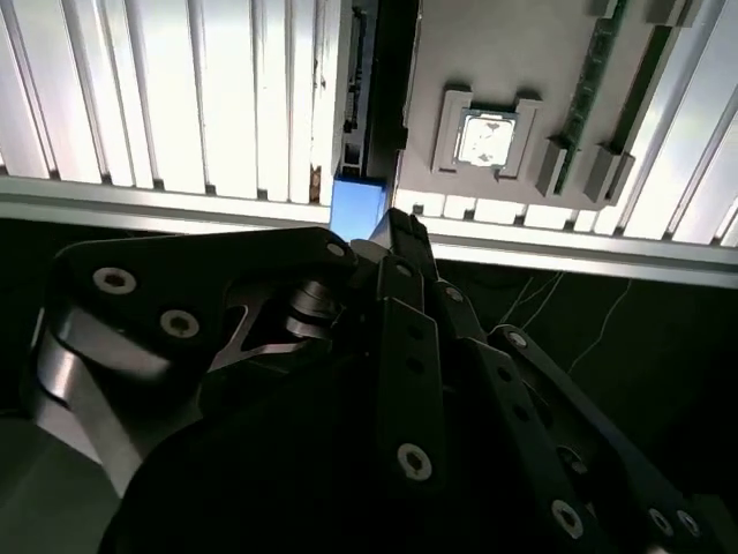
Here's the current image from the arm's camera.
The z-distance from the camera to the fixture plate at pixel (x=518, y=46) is 11 in.
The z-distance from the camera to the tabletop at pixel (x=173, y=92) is 12 in.
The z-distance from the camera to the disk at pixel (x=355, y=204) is 7 in.
